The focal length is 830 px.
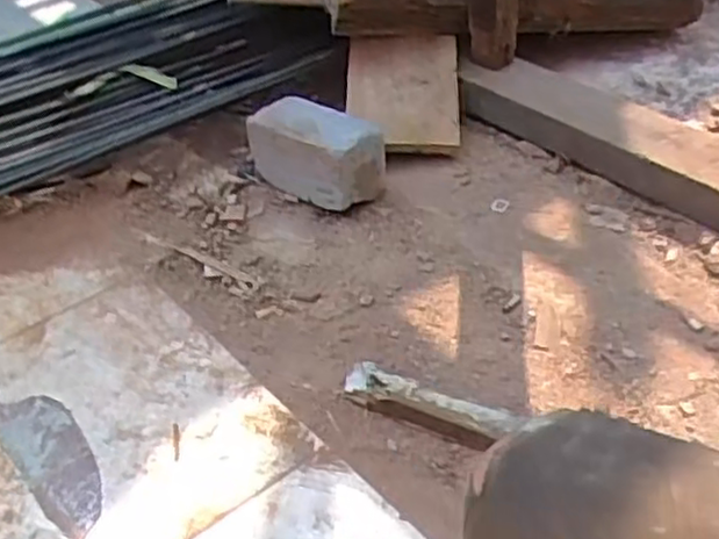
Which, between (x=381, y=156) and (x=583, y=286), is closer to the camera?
(x=583, y=286)

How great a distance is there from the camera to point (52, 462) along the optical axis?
0.83m

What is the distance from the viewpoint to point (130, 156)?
1.18 m

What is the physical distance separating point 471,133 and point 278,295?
40.5 cm

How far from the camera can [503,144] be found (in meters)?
1.21

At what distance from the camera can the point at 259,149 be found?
112.2 centimetres

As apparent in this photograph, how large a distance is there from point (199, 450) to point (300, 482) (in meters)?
0.11

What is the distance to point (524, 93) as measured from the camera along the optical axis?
3.933 ft

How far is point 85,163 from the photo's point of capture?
115.9cm

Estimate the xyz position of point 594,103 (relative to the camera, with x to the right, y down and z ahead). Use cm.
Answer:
(34.2, -24.2, 120.6)

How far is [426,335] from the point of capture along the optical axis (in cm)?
95.8

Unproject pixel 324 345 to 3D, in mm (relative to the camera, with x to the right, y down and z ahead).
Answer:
(-40, 87, 951)

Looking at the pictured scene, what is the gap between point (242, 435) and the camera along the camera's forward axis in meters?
0.85

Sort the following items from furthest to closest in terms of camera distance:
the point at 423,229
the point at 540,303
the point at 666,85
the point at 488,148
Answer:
1. the point at 666,85
2. the point at 488,148
3. the point at 423,229
4. the point at 540,303

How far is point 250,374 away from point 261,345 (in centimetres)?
4.6

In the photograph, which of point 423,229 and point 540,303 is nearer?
point 540,303

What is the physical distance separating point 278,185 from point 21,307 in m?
0.37

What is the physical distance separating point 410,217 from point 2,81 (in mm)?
592

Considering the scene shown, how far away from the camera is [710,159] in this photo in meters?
1.11

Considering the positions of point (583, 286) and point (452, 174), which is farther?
point (452, 174)

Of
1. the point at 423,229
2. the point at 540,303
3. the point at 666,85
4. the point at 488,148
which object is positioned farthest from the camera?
the point at 666,85

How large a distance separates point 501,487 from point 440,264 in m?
0.61

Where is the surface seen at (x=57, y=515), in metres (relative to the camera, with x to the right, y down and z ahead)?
(-0.285, 0.232, 0.788)
